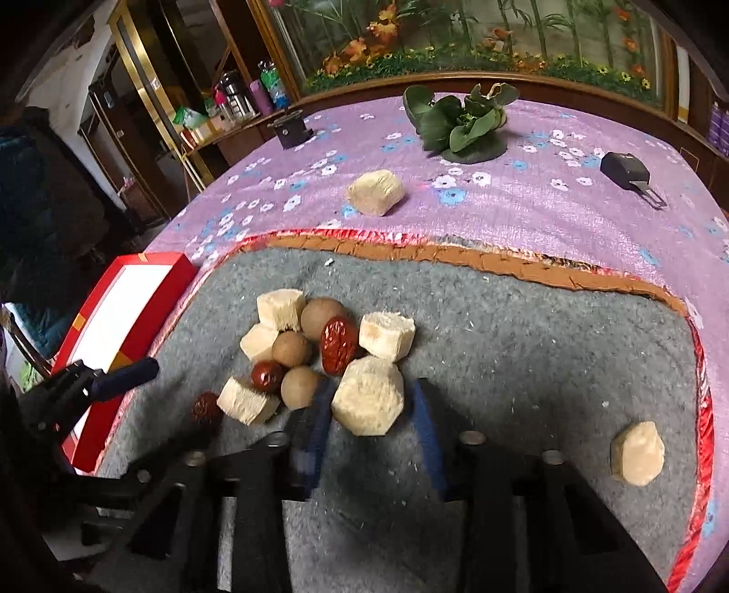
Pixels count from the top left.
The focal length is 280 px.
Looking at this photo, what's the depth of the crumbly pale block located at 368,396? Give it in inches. Approximately 4.1 in
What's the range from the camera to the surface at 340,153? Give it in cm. Approximately 34.5 cm
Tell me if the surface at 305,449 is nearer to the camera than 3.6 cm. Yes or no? No
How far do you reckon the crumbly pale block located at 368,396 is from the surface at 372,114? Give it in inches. Approximately 22.0 in
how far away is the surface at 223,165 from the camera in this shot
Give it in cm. Approximately 178.2 cm
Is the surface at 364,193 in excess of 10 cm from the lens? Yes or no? Yes
